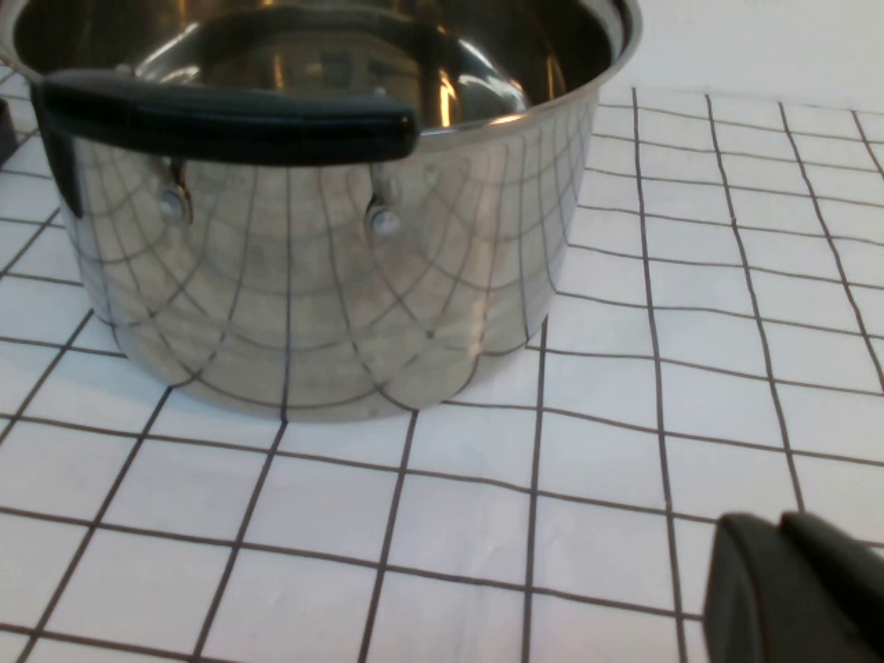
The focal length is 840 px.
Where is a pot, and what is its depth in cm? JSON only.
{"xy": [321, 192], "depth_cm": 23.7}
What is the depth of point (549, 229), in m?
0.309
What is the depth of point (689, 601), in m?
0.273
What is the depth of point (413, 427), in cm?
31.7
